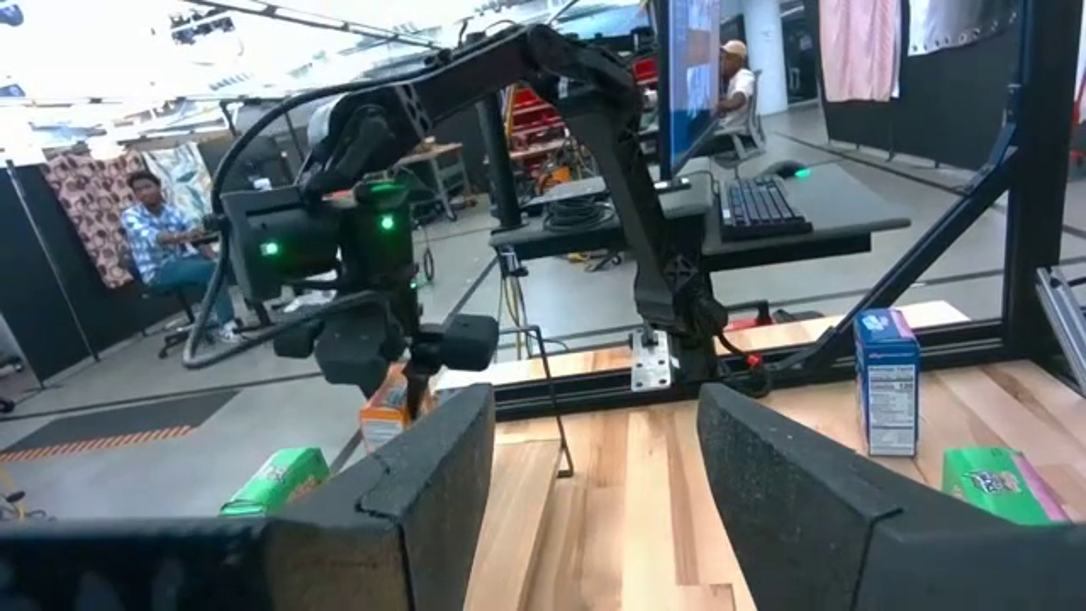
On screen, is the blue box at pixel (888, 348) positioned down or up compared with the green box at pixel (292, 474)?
Up
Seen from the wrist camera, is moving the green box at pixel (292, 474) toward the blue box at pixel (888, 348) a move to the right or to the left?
Right
